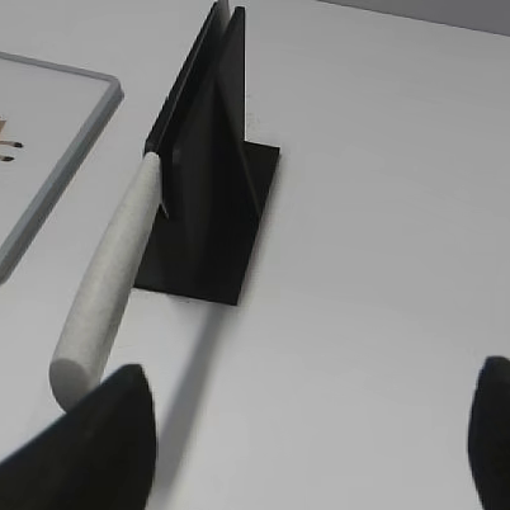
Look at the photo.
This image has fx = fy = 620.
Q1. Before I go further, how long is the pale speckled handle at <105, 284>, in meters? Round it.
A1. close to 0.13 m

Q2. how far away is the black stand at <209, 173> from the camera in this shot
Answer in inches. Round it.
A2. That's 16 in.

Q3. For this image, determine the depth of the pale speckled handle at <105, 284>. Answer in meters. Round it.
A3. 0.27 m or so.

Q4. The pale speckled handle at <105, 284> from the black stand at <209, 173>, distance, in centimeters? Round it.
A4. About 15 cm apart.

